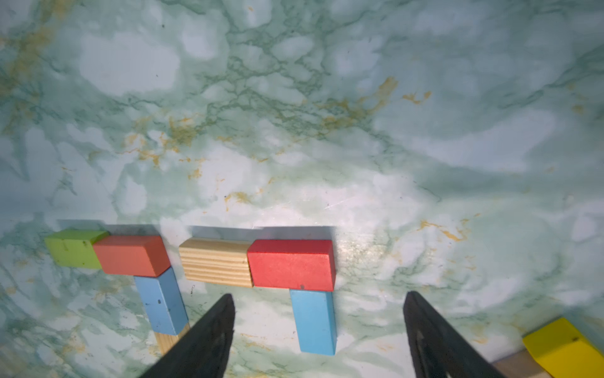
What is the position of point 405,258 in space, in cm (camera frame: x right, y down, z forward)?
(6.1, 4.6, 14.1)

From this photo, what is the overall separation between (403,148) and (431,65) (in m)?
0.041

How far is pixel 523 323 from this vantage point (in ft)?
0.451

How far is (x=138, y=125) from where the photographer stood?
156 millimetres

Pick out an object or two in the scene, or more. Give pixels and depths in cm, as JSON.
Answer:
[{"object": "light blue block", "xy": [313, 321], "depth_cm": 15.5}]

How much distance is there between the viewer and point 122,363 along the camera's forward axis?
0.253 meters

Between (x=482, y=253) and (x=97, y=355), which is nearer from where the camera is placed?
(x=482, y=253)

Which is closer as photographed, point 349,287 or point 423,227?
point 423,227

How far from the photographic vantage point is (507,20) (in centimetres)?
9.9

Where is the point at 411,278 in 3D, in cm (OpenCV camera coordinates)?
(6.7, 6.0, 14.4)

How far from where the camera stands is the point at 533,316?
0.135 m

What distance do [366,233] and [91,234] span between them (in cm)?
24.1

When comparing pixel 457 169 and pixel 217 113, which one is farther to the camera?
pixel 217 113

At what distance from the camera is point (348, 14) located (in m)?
0.111

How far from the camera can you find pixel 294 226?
6.01 inches

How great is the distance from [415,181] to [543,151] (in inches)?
2.49

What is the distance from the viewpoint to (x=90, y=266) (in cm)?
19.3

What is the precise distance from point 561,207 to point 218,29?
217 mm
